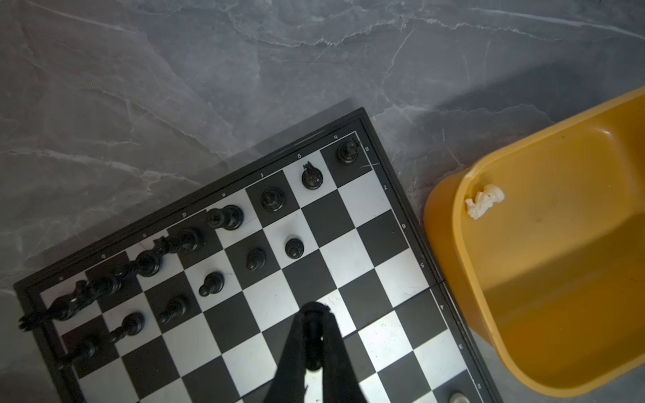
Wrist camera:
Operator: Distance of the surface at (197, 208) relative to the surface at (543, 248) (centimetres)? Roughly is fine.
Robot: 32 cm
Operator: Which is closer to the camera if you compare the surface at (277, 157) and the surface at (360, 62)?
Robot: The surface at (277, 157)
Operator: Can you tell how far the surface at (328, 27) is from the camera (centimetres)? Roughly is fine.
Robot: 22 cm
Operator: Can you estimate how far the surface at (61, 26) is from the surface at (277, 157) (centimetres)? Roughly is fine.
Robot: 24 cm
Operator: Does the surface at (197, 208) or the surface at (543, 248) sit farther from the camera?
Robot: The surface at (543, 248)
Operator: In this picture, how far from the camera is the surface at (277, 35) (centimetres)? Roughly is fine.
Robot: 22 cm
Operator: Tell me the distance from the viewpoint to the surface at (61, 26). (in centimetres) Roughly is fine.
Robot: 21 cm
